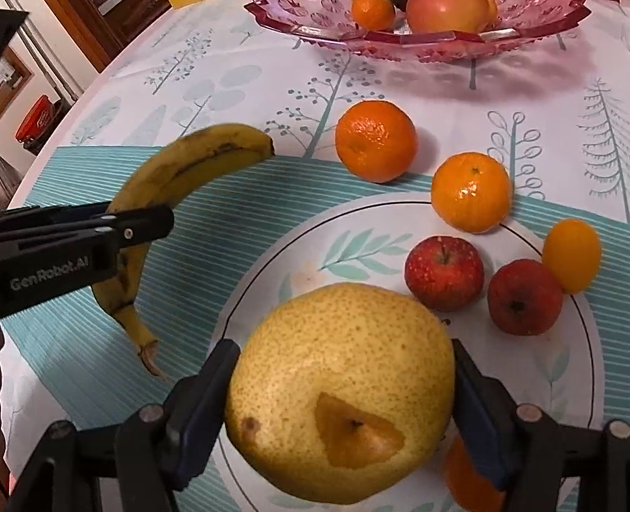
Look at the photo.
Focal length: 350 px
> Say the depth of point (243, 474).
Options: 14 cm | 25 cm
14 cm
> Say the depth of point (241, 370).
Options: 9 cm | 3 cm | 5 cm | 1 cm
9 cm
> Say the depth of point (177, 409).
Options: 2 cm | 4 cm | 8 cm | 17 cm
8 cm
